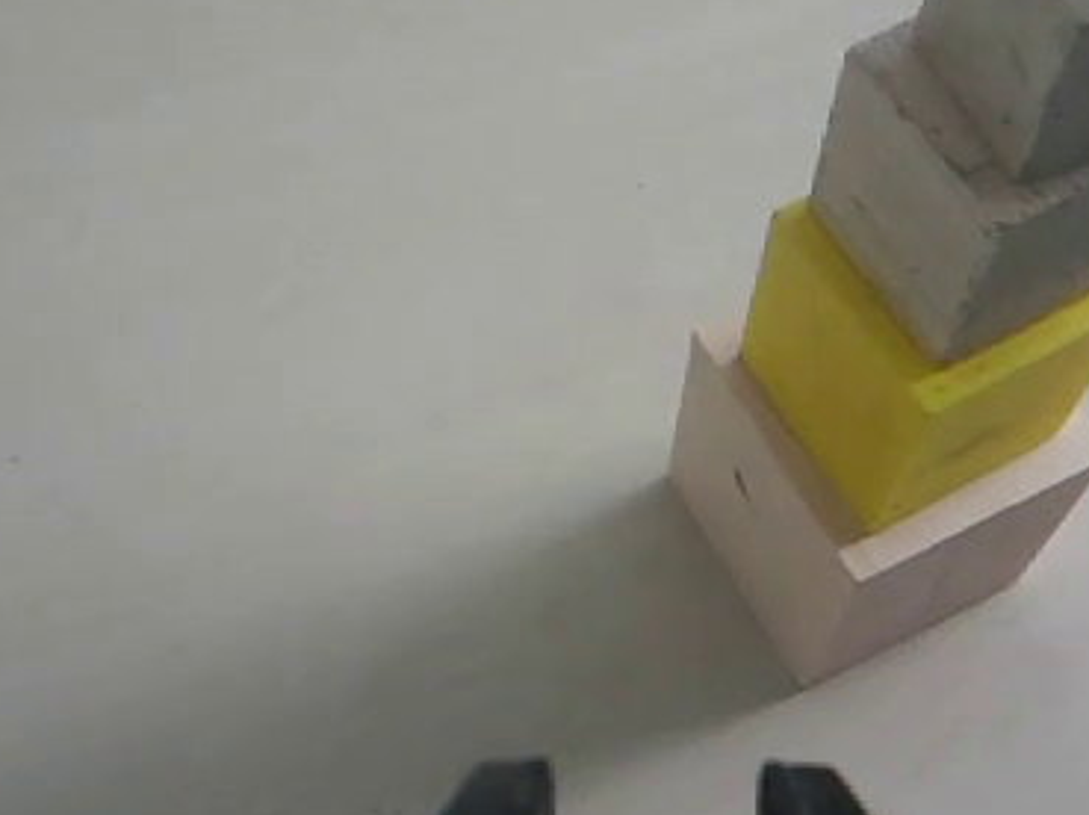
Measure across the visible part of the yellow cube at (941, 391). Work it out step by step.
True size: about 7.9 cm
Endpoints: (745, 343), (1063, 421)
Size in pixels = sqrt((1063 - 745)^2 + (421 - 343)^2) = 327 px
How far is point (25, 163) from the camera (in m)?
0.492
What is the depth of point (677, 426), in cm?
41.8
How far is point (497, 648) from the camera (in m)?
0.418
